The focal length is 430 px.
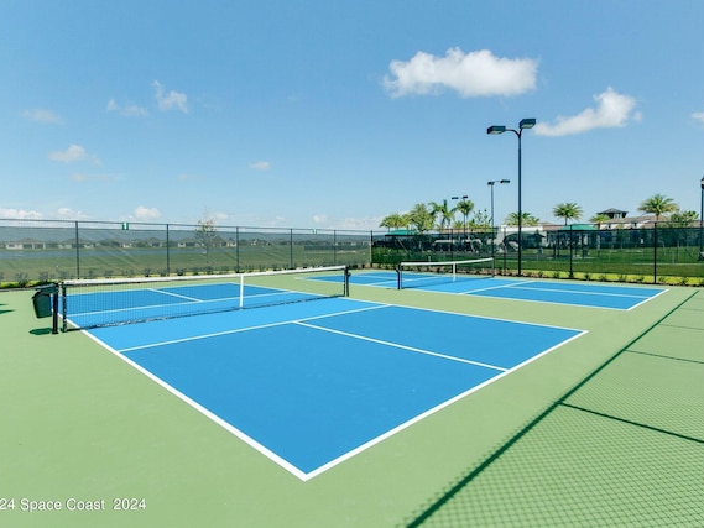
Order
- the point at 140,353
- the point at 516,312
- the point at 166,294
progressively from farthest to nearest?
the point at 166,294
the point at 516,312
the point at 140,353

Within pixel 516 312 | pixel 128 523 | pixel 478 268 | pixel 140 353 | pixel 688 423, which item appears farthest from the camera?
pixel 478 268

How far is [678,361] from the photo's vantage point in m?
6.60

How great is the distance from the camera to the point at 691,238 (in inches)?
861

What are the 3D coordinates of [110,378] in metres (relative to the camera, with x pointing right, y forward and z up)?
(-3.38, 6.10, -1.61)

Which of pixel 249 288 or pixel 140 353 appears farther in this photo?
pixel 249 288

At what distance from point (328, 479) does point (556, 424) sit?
2.51 m

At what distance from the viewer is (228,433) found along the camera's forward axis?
4.32 metres

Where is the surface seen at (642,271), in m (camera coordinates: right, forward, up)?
(14.07, 20.24, -0.36)

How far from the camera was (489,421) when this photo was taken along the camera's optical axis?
452 centimetres

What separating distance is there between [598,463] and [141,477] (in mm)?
3867

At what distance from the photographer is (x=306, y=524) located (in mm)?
2942

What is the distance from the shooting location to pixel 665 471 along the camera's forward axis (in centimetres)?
350

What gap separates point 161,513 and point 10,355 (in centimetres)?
625

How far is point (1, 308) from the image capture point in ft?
42.0

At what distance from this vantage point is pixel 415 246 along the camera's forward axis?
29.1 meters

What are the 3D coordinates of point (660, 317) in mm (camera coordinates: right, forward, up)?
(7650, 10376, -1323)

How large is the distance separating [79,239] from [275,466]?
67.5ft

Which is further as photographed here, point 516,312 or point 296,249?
point 296,249

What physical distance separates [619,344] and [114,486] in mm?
8088

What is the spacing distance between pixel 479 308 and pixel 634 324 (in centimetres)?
369

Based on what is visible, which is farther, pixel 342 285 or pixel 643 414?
pixel 342 285

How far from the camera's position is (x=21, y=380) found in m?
6.13
